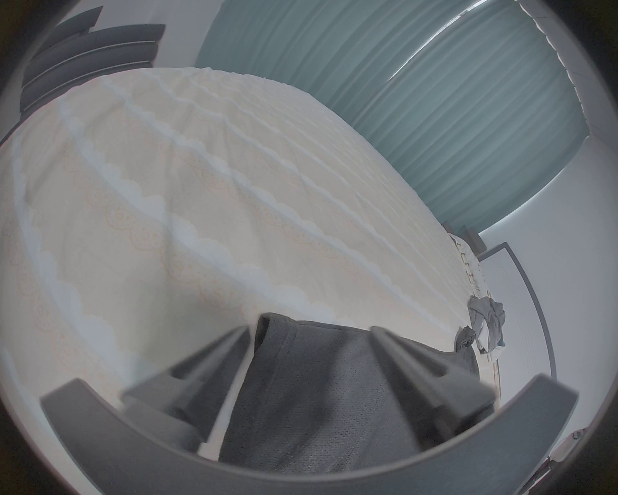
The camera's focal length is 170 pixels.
Of pixel [160, 304] and pixel [293, 212], the camera is farther from pixel [293, 212].
Looking through the camera, pixel [349, 202] is about 0.241 m away.
Looking at pixel [256, 265] and pixel [409, 160], what sits nearer the lens is pixel [256, 265].
Straight-line distance, pixel [293, 212] to pixel [425, 157]: 1.515 m.
In this image, the depth of pixel [426, 331] is roughly 0.202 m.
Looking through the camera, pixel [425, 157] is about 1.090 m away.
